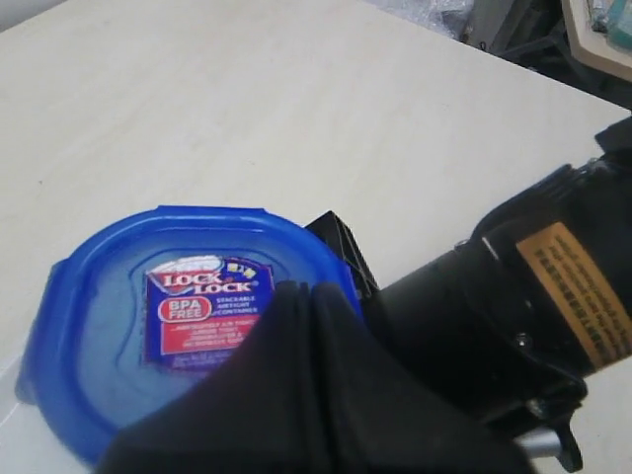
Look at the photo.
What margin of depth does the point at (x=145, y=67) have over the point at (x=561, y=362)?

31.0 cm.

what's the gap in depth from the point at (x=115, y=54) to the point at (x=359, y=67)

8.6 cm.

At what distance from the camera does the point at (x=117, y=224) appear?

15.3 cm.

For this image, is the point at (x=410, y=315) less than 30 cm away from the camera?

Yes.

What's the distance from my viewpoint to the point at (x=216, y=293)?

14.7 cm.

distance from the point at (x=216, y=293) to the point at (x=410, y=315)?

6.1 cm.

